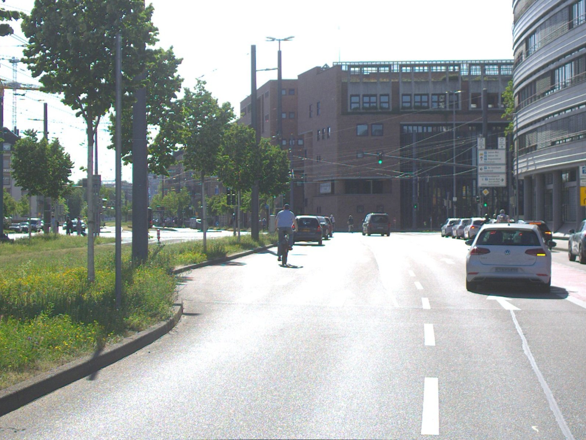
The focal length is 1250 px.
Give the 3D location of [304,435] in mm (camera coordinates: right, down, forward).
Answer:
(79, 1451, 8531)

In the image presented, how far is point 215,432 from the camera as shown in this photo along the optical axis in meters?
8.52

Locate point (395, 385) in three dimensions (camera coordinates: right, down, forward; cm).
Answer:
(88, 143, 1089)

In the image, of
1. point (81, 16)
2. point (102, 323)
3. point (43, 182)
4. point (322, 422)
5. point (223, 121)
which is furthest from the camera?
point (43, 182)

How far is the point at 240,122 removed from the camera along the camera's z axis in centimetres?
4604

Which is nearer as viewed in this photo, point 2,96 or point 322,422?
point 322,422

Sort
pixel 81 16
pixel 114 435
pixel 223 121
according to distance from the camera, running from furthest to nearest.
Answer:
pixel 223 121 > pixel 81 16 > pixel 114 435

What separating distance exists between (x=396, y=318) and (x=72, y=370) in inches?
335

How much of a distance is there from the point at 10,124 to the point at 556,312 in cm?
4794

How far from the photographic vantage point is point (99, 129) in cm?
2250

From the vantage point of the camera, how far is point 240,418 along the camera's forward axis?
9093mm

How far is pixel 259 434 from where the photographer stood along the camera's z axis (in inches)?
337

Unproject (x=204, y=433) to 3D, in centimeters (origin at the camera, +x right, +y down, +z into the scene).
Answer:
(-60, 144, 853)

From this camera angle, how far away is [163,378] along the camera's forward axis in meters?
11.2

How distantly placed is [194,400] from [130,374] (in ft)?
5.61

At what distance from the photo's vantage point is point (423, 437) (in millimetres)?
8528

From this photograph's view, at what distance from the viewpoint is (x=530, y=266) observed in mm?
25316

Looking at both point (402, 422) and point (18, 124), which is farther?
point (18, 124)

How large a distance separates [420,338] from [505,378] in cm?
361

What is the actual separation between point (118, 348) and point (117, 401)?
2.87m

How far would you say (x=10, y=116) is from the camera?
6438 centimetres

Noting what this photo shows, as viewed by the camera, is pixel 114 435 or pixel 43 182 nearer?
pixel 114 435

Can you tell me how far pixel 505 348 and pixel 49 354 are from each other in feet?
18.9
